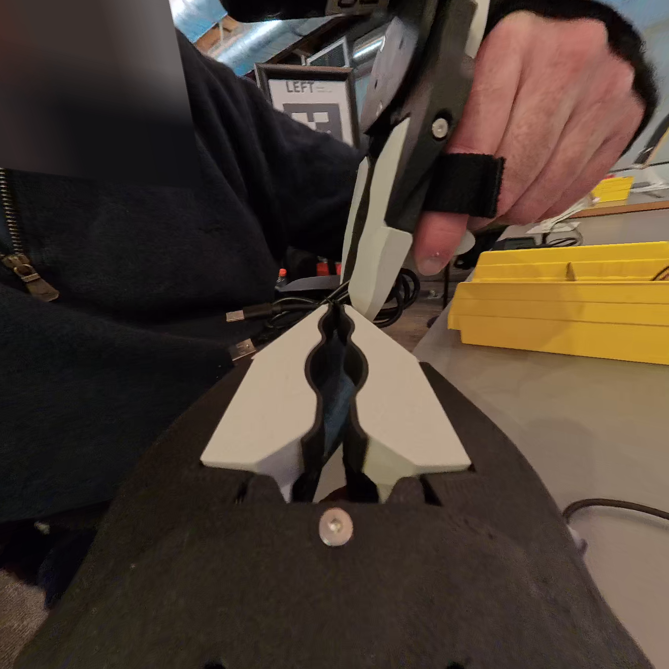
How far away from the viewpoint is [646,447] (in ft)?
0.78

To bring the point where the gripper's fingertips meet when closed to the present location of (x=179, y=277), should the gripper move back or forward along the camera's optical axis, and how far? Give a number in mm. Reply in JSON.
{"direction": "forward", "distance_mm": 84}

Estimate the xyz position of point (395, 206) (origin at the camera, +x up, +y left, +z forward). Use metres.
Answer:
(0.052, -0.025, 0.114)

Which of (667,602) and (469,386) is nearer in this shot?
(667,602)

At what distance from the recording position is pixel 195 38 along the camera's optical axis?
2.93 meters

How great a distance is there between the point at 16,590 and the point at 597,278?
1793 mm

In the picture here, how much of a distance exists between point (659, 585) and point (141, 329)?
1.243 feet

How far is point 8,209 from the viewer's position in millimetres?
179

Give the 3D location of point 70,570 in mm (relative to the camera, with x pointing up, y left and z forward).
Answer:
(-219, 246, 261)

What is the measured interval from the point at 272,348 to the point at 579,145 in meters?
0.15

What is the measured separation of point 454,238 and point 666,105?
212.18 inches

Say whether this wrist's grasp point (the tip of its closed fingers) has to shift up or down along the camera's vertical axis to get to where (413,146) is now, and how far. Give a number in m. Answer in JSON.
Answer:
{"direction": "up", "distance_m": 0.054}

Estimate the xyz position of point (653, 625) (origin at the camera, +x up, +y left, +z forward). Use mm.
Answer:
(-152, -166, 146)

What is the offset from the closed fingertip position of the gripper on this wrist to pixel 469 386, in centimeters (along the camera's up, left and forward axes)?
(-7.8, -16.6, 19.3)

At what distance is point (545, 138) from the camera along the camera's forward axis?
11.3 centimetres

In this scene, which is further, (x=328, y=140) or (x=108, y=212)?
(x=328, y=140)

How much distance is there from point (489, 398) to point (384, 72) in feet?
1.03

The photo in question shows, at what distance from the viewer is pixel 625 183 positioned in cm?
143.6

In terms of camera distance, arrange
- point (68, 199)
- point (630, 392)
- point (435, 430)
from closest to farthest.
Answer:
point (435, 430)
point (68, 199)
point (630, 392)

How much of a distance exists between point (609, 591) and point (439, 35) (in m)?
0.28

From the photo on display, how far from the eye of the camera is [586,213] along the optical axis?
1.40 metres

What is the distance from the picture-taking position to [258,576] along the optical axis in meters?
0.04

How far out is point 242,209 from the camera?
293 millimetres

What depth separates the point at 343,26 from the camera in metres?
3.81

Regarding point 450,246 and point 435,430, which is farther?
point 450,246

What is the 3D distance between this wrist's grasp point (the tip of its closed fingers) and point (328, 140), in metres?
0.29

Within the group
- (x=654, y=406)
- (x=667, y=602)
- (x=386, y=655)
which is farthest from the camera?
(x=654, y=406)
